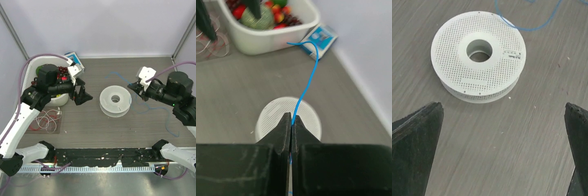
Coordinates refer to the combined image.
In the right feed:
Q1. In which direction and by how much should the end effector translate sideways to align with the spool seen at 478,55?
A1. left by 6.7 centimetres

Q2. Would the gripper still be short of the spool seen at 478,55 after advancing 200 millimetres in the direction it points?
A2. yep

